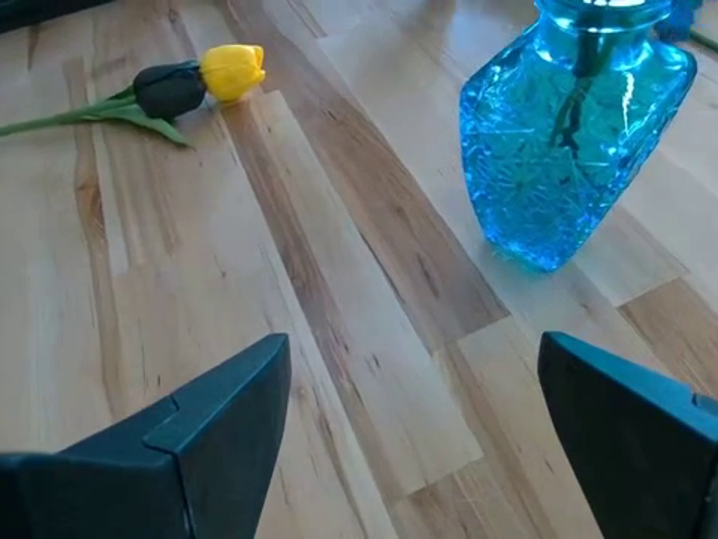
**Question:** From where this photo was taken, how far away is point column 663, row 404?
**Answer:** about 69 millimeters

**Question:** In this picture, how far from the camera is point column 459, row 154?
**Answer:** about 289 millimeters

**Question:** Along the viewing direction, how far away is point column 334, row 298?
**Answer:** about 242 millimeters

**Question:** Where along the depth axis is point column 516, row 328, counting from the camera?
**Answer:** about 221 millimeters

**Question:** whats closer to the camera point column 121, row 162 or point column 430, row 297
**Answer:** point column 430, row 297

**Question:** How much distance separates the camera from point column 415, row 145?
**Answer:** about 298 millimeters

